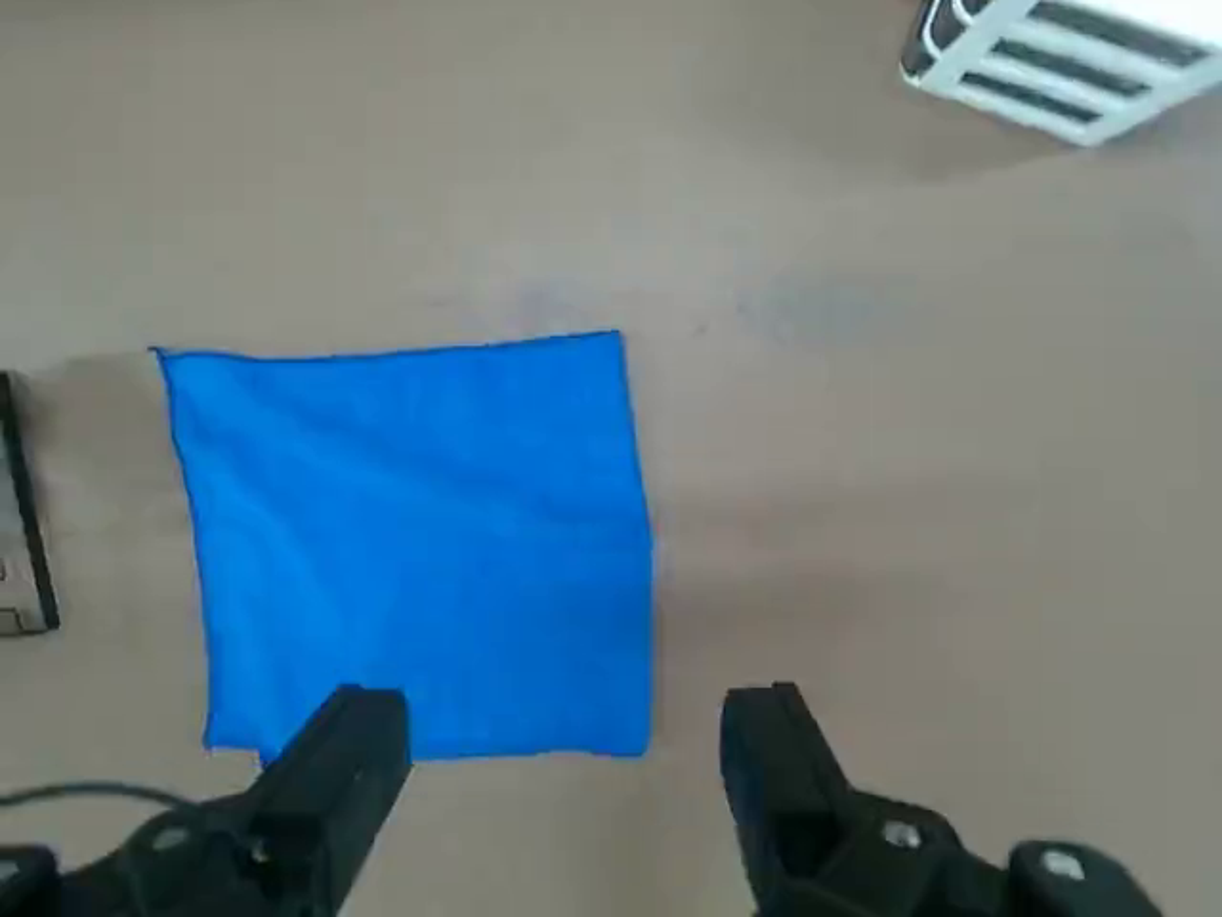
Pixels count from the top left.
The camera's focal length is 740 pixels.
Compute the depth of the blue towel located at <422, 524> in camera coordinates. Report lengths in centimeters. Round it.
Looks like 61 cm.
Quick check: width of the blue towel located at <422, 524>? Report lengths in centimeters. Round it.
39 cm or so.
